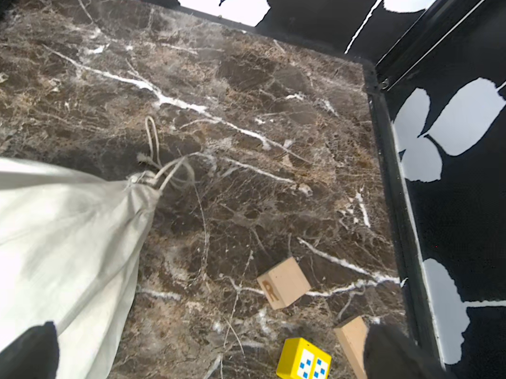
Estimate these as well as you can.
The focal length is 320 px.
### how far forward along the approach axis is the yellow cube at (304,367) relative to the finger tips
around 0.092 m

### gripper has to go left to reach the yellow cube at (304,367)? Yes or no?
no

